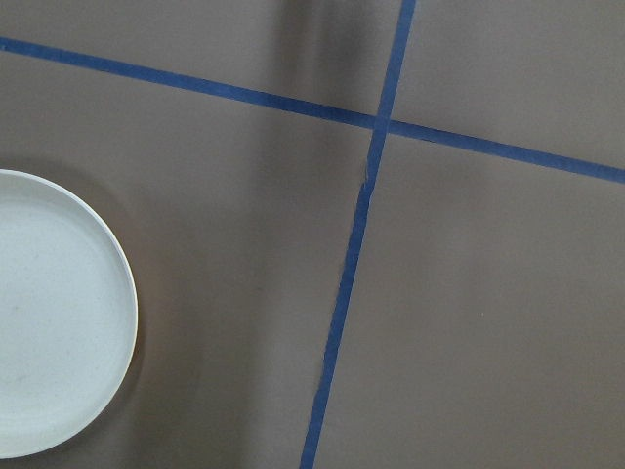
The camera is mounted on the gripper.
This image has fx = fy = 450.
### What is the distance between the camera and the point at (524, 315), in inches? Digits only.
13.2

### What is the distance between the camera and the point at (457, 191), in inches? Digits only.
13.2

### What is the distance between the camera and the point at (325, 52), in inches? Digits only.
13.2

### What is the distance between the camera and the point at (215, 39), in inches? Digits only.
13.2

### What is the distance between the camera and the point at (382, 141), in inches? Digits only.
13.2

